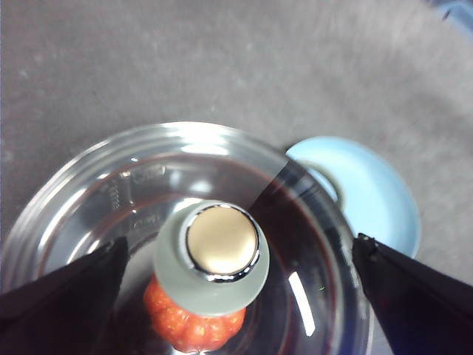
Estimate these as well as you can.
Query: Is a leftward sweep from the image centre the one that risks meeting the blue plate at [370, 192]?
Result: No
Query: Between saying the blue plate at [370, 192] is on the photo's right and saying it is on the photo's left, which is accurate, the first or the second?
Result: The first
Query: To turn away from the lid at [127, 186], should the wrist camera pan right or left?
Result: Right
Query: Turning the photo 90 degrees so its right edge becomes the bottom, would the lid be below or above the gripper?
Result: Above
